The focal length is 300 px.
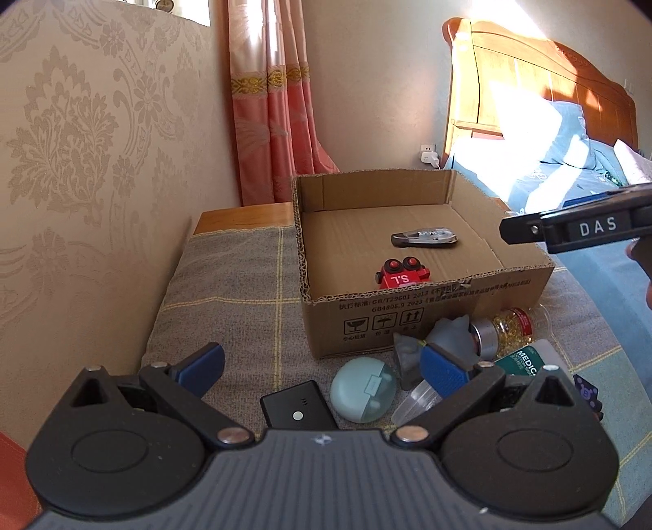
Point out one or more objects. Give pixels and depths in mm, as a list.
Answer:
- round teal case (363, 387): 224 mm

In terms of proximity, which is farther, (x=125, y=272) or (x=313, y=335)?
(x=125, y=272)

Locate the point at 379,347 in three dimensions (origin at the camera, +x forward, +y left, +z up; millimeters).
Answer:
(270, -52, -67)

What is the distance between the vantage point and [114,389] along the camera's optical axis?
0.227ft

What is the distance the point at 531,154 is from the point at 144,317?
4.902ft

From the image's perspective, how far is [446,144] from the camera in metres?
1.323

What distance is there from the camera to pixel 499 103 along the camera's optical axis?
1.078 m

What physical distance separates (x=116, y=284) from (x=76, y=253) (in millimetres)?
68

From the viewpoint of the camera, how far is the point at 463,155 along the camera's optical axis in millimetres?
1177

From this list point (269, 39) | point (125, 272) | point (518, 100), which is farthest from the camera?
point (518, 100)

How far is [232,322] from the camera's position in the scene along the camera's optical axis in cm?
29.5

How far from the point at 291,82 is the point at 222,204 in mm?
485

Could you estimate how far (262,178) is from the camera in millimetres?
881

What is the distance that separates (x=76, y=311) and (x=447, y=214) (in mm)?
478

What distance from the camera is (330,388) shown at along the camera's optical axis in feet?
0.770

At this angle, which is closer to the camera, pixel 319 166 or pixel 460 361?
pixel 460 361

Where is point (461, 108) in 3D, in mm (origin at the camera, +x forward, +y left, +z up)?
(1136, -633, 756)

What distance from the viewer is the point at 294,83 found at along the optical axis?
84.1 cm
